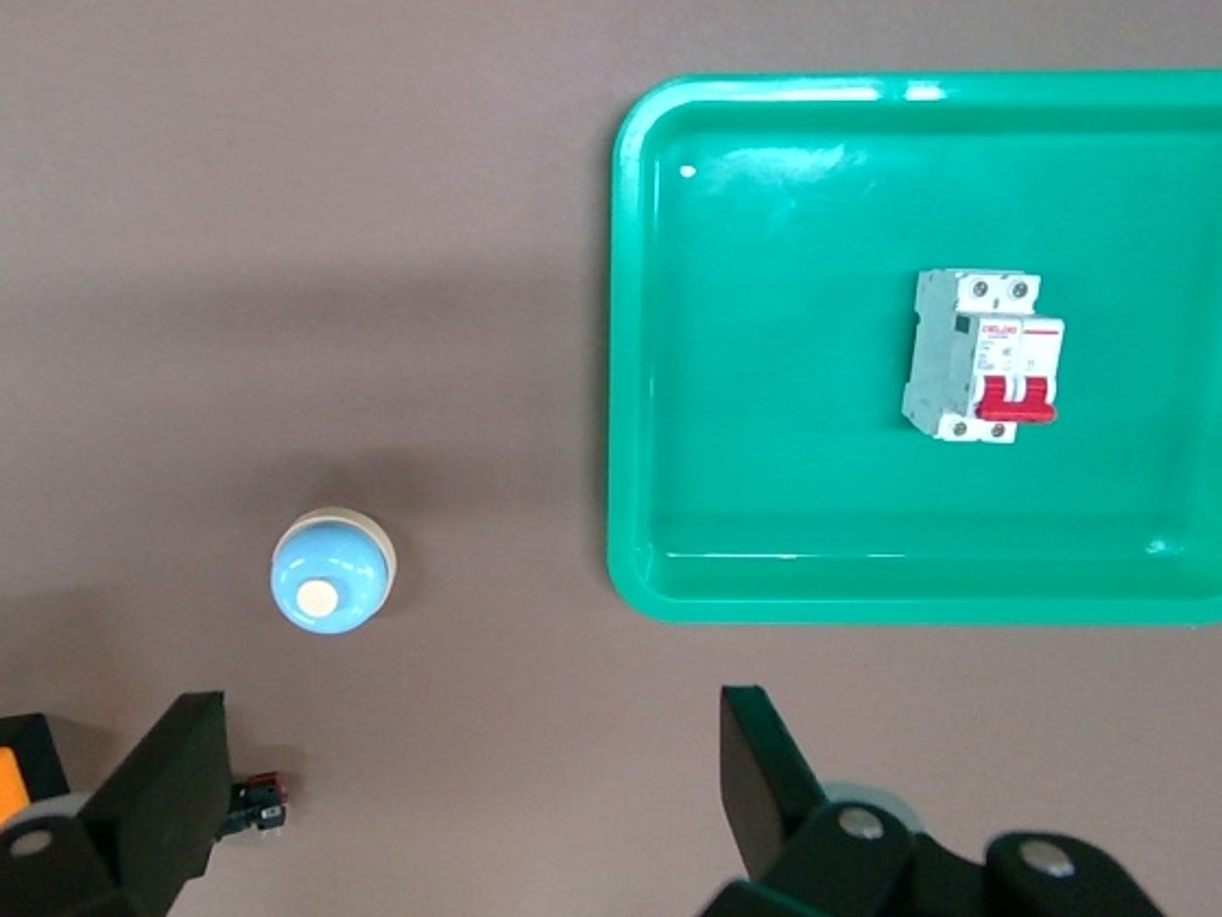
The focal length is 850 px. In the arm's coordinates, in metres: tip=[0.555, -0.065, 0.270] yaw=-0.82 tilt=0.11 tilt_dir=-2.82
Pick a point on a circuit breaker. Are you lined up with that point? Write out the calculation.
Circuit breaker: pixel (987, 354)
Where the gripper would land: (526, 397)
Error right in the image ≈ 0.198 m
Error up in the image ≈ 0.032 m
Image right, in the arm's axes = (cos(yaw), sin(yaw)) = (cos(-0.82), sin(-0.82)) = (0.682, -0.731)
Image up, in the arm's axes = (-sin(yaw), cos(yaw)) = (0.731, 0.682)
Move = error right * image right + error up * image up = 0.198 * (0.682, -0.731) + 0.032 * (0.731, 0.682) = (0.158, -0.123) m
Goal = tip + move = (0.555, -0.065) + (0.158, -0.123) = (0.713, -0.188) m
Length of the move = sqrt(0.158^2 + (-0.123)^2) = 0.200 m
Lined up (within 0.02 m)? 0.200 >= 0.02, so no
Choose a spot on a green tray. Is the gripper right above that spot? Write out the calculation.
Green tray: pixel (782, 206)
Where the gripper would land: (526, 397)
Error right in the image ≈ 0.125 m
Error up in the image ≈ 0.094 m
Image right, in the arm's axes = (cos(yaw), sin(yaw)) = (cos(-0.82), sin(-0.82)) = (0.682, -0.731)
Image up, in the arm's axes = (-sin(yaw), cos(yaw)) = (0.731, 0.682)
Move = error right * image right + error up * image up = 0.125 * (0.682, -0.731) + 0.094 * (0.731, 0.682) = (0.154, -0.027) m
Goal = tip + move = (0.555, -0.065) + (0.154, -0.027) = (0.709, -0.092) m
Length of the move = sqrt(0.154^2 + (-0.027)^2) = 0.156 m
Lined up (within 0.02 m)? 0.156 >= 0.02, so no
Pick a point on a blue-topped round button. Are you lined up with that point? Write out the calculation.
Blue-topped round button: pixel (337, 562)
Where the gripper would land: (526, 397)
Error right in the image ≈ -0.094 m
Error up in the image ≈ -0.076 m
Image right, in the arm's axes = (cos(yaw), sin(yaw)) = (cos(-0.82), sin(-0.82)) = (0.682, -0.731)
Image up, in the arm's axes = (-sin(yaw), cos(yaw)) = (0.731, 0.682)
Move = error right * image right + error up * image up = -0.094 * (0.682, -0.731) + (-0.076) * (0.731, 0.682) = (-0.120, 0.017) m
Goal = tip + move = (0.555, -0.065) + (-0.120, 0.017) = (0.435, -0.048) m
Length of the move = sqrt((-0.120)^2 + 0.017^2) = 0.121 m
Lined up (within 0.02 m)? 0.121 >= 0.02, so no
